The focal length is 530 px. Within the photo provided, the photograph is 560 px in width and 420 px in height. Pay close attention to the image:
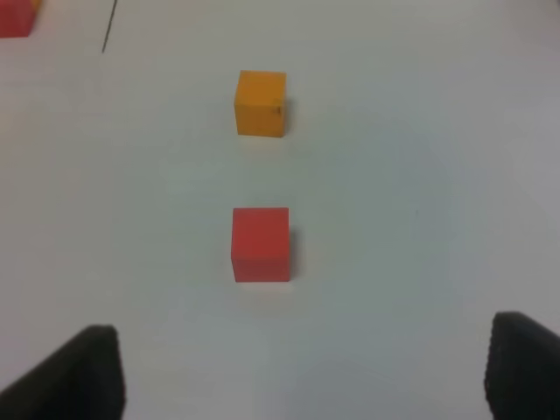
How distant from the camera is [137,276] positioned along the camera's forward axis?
1.300 ft

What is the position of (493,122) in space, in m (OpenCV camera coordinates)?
(0.192, -0.080, 0.487)

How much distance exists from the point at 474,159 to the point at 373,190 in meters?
0.096

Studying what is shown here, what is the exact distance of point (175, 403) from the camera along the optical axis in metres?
0.342

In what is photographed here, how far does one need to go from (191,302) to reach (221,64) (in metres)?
0.261

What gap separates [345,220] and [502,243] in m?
0.121

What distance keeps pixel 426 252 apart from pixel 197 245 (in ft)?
0.577

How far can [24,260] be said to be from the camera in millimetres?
404

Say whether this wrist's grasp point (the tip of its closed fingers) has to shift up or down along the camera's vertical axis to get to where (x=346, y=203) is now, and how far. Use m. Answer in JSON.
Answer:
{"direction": "up", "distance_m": 0.036}

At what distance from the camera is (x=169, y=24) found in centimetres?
57.3

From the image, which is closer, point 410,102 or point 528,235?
point 528,235

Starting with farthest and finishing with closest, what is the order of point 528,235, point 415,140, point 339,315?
point 415,140 > point 528,235 > point 339,315

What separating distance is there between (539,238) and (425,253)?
3.54 inches

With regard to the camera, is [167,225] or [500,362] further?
[167,225]

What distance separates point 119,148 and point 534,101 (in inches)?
15.07

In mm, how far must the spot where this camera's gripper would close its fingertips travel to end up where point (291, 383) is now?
244

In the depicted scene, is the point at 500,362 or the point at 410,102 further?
the point at 410,102

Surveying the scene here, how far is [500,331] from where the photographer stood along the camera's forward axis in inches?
4.40

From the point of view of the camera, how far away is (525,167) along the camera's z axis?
457 millimetres

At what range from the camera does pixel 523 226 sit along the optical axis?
1.383 ft

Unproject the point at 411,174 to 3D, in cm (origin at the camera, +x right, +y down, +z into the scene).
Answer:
(11.0, -3.1, 45.2)

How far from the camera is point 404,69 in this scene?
530 millimetres

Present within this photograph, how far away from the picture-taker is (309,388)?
1.140 feet

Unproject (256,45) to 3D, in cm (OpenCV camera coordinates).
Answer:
(-2.6, -17.0, 55.2)

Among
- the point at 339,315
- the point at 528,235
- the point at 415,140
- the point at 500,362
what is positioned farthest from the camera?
the point at 415,140

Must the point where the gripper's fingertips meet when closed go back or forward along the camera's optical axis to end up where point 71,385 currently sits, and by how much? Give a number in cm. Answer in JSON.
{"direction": "back", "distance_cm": 2.6}

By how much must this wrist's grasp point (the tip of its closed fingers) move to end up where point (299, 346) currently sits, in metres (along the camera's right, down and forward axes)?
(0.010, 0.063, 0.244)
